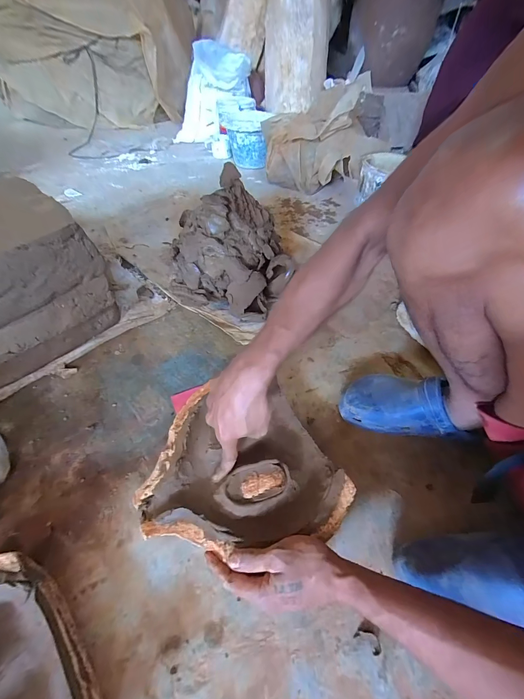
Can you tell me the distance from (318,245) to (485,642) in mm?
844

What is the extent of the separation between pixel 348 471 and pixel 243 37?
82.46 inches

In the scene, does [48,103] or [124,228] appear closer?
[124,228]

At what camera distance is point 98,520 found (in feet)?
1.32

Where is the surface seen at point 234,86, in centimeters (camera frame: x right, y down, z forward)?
(-12.3, -118.5, 128.6)

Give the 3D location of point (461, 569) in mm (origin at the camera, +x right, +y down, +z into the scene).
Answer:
(232, 256, 331)

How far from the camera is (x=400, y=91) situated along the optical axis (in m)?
1.39

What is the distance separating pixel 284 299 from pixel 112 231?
0.74 meters

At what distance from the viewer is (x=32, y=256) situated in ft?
1.40

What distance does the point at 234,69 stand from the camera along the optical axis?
1.29 metres

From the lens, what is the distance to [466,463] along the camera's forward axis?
0.44 meters

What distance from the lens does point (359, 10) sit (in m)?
1.17

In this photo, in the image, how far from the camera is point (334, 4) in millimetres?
1203

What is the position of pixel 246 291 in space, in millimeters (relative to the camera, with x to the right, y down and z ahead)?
(-33, -127, 619)

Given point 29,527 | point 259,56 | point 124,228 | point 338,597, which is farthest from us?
point 259,56

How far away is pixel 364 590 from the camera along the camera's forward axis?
0.28 metres

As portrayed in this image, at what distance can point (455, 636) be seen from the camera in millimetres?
238

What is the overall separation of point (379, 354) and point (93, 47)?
80.13 inches

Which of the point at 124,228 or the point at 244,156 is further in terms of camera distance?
the point at 244,156

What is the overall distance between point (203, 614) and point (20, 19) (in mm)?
2292

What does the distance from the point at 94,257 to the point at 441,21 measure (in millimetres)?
2133

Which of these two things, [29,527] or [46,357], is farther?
[46,357]

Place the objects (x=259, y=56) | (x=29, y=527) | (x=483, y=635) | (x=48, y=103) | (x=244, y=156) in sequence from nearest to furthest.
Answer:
(x=483, y=635) → (x=29, y=527) → (x=244, y=156) → (x=259, y=56) → (x=48, y=103)
